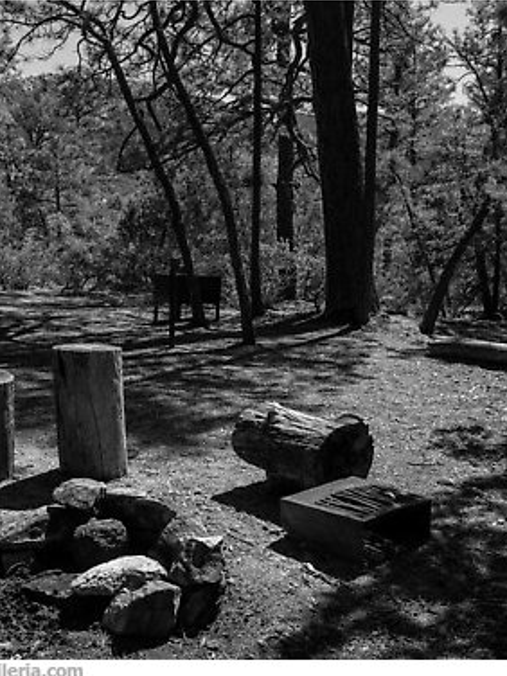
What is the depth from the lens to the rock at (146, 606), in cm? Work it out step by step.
Opposite edges: (104, 611), (179, 611)
Actual size across the line of sight ≈ 31.1 cm
Size in pixels = 179 − 104 = 75 px
Focal length ≈ 840 px
Distance = focal length × actual size ÷ size in pixels = 840 × 31.1 ÷ 75 = 348.3 cm
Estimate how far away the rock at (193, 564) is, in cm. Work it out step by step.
Opposite edges: (168, 570), (225, 570)
Actual size across the line of sight ≈ 25.5 cm
Size in pixels = 225 − 168 = 57 px
Distance = focal length × actual size ÷ size in pixels = 840 × 25.5 ÷ 57 = 375.8 cm
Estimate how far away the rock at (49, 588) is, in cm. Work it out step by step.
Opposite edges: (21, 585), (71, 592)
Actual size across the line of sight ≈ 22.5 cm
Size in pixels = √((71 − 21)² + (592 − 585)²) = 50 px
Distance = focal length × actual size ÷ size in pixels = 840 × 22.5 ÷ 50 = 378.0 cm
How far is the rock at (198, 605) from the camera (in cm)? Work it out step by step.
Opposite edges: (196, 585), (196, 632)
Actual size across the line of sight ≈ 20.4 cm
Size in pixels = 632 − 585 = 47 px
Distance = focal length × actual size ÷ size in pixels = 840 × 20.4 ÷ 47 = 364.6 cm
